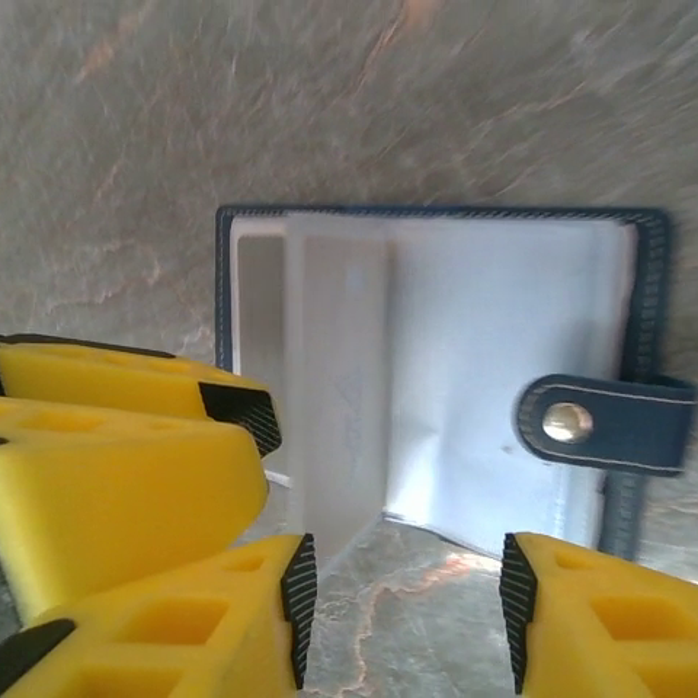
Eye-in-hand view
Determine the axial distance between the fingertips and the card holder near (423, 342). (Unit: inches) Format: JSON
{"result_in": 3.4}
